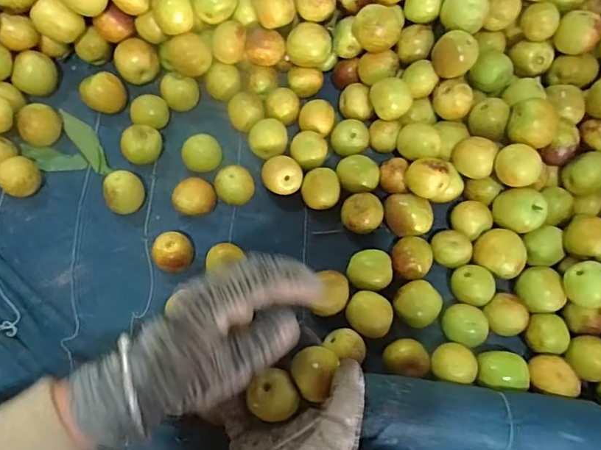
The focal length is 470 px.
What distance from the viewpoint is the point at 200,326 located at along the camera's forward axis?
27.6cm

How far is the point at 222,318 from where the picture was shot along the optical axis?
11.04 inches

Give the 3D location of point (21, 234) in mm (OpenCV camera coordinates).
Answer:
(-257, 9, 425)

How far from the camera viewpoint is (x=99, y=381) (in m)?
0.27

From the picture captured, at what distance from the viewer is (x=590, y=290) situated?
401mm

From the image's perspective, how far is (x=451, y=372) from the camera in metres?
0.39

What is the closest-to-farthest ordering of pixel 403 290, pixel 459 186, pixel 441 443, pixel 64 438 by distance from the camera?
pixel 64 438
pixel 441 443
pixel 403 290
pixel 459 186

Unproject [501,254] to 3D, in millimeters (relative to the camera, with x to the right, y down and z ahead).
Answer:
(177, 26, 424)

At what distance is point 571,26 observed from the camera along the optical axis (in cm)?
45.3

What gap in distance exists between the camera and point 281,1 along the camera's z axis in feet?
1.43

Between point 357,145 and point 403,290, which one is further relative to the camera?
point 357,145

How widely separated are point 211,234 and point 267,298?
17.0 centimetres

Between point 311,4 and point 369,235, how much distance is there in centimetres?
22.7

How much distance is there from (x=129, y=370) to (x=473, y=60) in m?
0.39

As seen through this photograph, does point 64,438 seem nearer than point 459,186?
Yes

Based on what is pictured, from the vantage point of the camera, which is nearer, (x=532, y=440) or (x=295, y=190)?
(x=532, y=440)

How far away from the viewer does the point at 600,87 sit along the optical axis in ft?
1.46

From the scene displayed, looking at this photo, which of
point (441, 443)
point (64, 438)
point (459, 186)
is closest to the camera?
point (64, 438)

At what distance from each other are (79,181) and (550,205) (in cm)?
44.2

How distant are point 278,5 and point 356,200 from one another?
0.20 meters

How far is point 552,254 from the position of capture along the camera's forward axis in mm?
433

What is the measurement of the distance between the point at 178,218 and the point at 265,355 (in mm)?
207

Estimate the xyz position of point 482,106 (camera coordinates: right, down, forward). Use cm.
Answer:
(17.1, -11.2, 45.3)
